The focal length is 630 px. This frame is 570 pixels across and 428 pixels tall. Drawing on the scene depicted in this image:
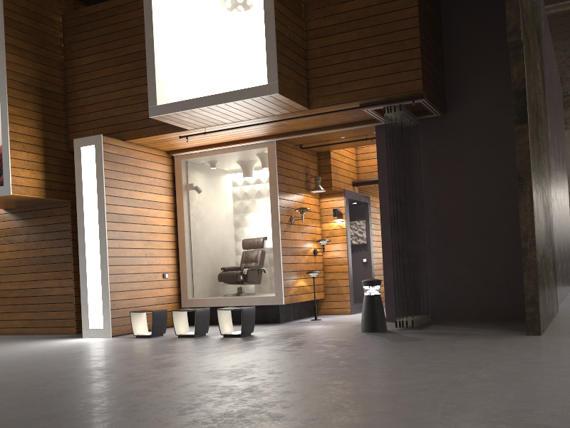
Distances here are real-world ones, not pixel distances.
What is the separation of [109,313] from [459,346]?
555cm

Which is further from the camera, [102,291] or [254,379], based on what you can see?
[102,291]

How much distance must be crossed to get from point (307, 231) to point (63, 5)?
18.4 feet

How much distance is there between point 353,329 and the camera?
28.2 feet

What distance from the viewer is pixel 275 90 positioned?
800 centimetres

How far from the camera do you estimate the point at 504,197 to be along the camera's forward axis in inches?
351

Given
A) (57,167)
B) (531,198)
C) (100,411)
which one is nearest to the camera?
(100,411)

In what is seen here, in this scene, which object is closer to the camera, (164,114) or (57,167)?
(164,114)

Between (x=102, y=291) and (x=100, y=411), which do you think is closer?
(x=100, y=411)

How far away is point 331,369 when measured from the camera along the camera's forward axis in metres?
5.24

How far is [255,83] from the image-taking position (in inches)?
399

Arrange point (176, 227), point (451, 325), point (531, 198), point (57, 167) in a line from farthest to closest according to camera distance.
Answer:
point (176, 227) → point (57, 167) → point (451, 325) → point (531, 198)

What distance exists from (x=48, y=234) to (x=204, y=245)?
267cm

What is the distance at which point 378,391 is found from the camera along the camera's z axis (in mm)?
4141

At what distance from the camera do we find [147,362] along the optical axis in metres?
6.37

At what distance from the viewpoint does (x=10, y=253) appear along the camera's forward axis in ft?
37.0

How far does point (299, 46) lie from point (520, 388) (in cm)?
600

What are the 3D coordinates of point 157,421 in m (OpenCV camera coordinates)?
(-0.75, 1.22, 3.66)

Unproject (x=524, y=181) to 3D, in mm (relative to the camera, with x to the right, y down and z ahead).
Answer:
(2642, -360, 6909)

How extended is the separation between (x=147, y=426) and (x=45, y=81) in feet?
27.4

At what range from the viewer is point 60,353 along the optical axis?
773cm

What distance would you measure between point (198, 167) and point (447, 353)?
707 cm

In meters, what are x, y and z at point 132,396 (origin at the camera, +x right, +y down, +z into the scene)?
(-1.11, 1.32, 4.54)
